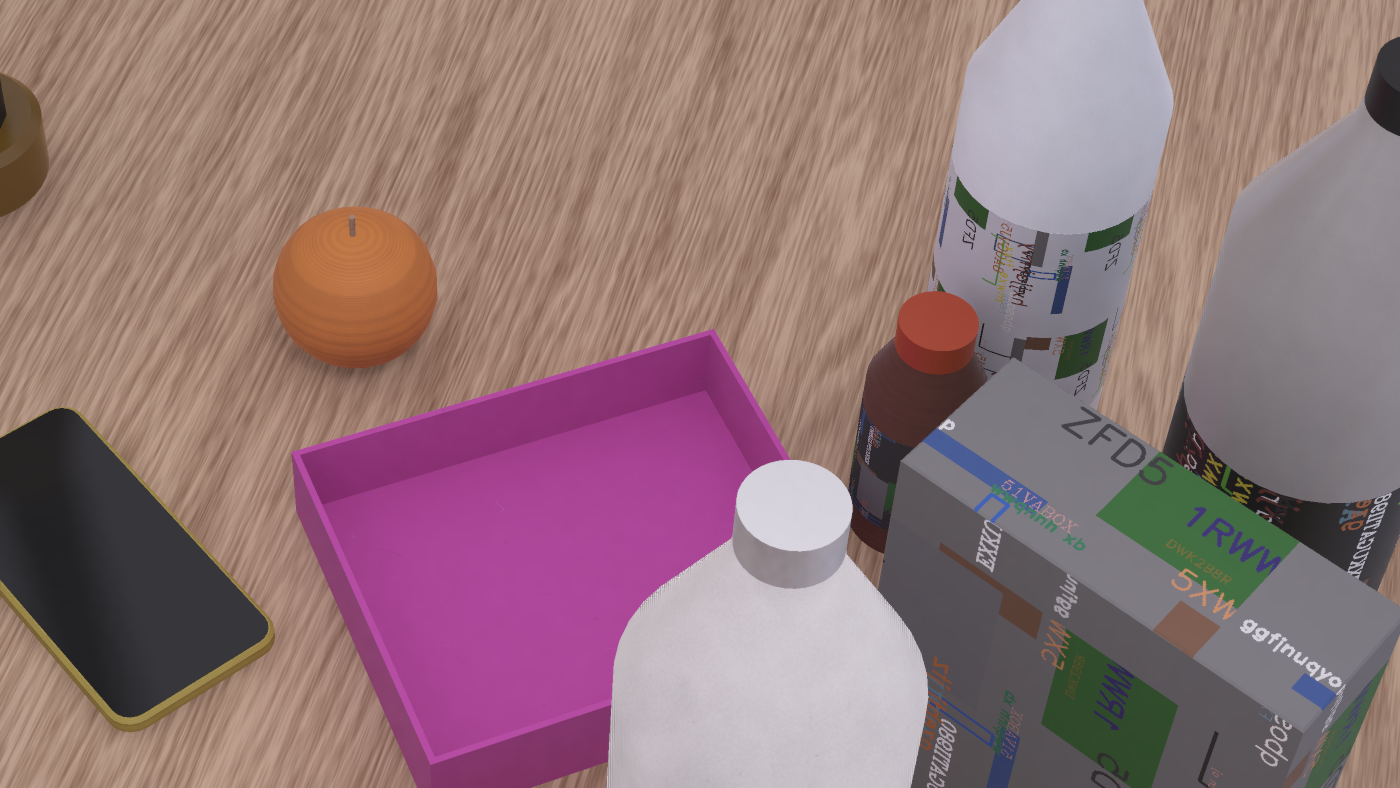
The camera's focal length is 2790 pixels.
Prompt: Tell me the distance from the viewpoint to the phone at [115, 576]. A rough figure will do.
Response: 106cm

Prompt: What's the depth to pixel [914, 324]? A rough figure will do.
Response: 103cm

Prompt: Which object has the greater depth, pixel [105, 516] or pixel [867, 22]?
Response: pixel [867, 22]

Prompt: Compare the depth of pixel [499, 755] and pixel [882, 153]; which is closer to the camera?
Response: pixel [499, 755]

Prompt: What's the z-distance of the tray at [526, 549] from the camera? A rough figure will do.
Response: 109cm

